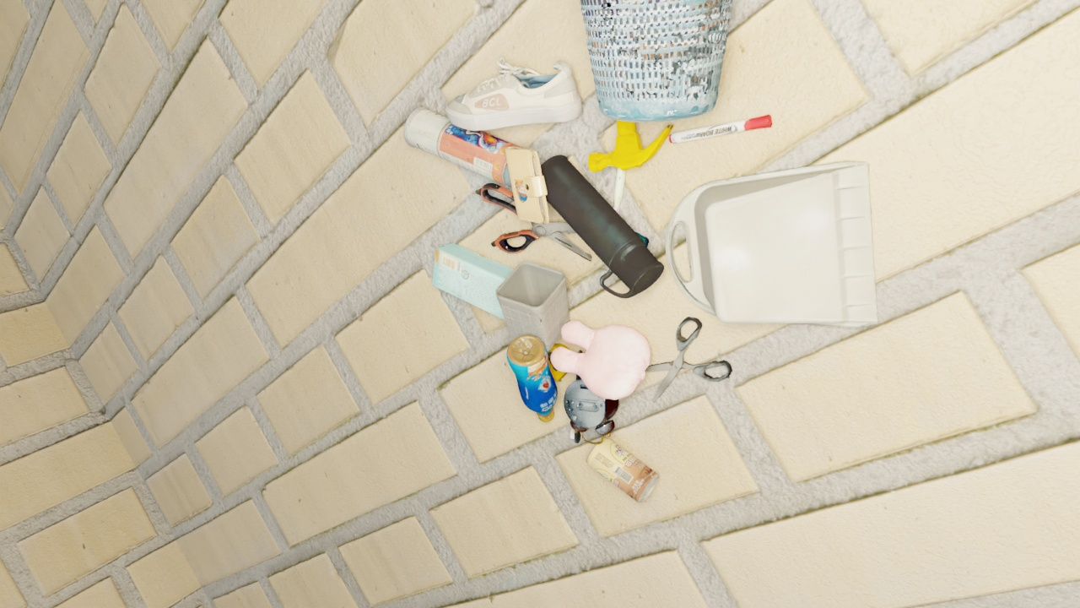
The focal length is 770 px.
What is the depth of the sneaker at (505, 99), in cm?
119.1
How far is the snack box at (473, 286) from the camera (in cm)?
136.9
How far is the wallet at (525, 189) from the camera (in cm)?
118.5
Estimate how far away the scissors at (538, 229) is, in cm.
126.6
